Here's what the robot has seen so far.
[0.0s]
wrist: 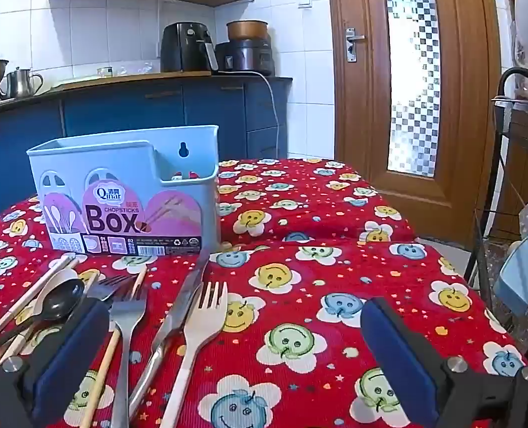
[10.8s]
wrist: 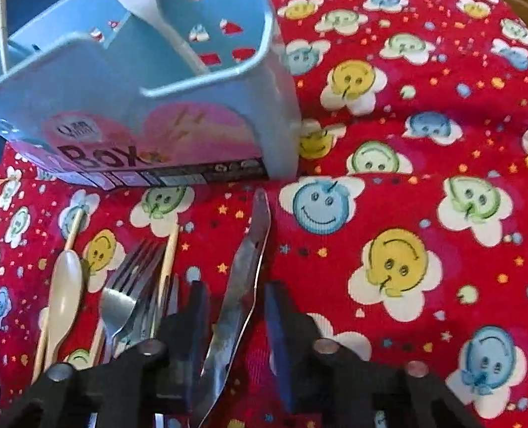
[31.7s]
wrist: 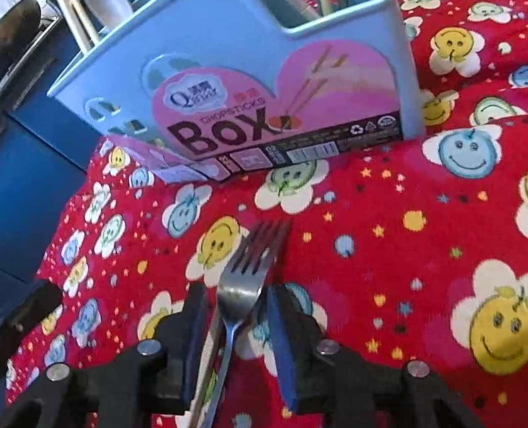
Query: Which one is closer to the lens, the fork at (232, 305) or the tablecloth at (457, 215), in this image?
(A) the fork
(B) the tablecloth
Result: B
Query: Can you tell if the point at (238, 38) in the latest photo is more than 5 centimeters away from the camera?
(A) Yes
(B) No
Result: A
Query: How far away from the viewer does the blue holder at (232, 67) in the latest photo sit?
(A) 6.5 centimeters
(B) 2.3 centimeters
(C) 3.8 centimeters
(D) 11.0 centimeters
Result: D
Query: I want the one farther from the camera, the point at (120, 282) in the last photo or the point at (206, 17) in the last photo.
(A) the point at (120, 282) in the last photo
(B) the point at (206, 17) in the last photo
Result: A
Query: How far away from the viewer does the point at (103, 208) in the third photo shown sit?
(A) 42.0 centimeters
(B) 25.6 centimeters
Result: B
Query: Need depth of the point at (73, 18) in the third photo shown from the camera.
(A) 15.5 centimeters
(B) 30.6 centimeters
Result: A
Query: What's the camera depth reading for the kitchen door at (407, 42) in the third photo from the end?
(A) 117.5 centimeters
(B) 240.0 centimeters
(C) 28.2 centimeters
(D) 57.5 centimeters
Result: A
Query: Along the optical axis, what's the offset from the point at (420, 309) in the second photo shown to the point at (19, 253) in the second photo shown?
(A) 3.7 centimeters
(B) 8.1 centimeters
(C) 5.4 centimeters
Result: B
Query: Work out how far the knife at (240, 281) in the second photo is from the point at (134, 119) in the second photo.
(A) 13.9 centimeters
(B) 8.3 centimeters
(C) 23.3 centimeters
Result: B
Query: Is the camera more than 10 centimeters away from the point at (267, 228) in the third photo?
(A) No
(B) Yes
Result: B
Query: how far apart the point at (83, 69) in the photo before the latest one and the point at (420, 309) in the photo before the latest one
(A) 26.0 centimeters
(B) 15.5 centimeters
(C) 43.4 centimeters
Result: B
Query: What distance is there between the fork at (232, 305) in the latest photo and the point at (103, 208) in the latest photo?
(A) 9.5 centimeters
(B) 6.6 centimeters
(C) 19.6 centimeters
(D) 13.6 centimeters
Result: C
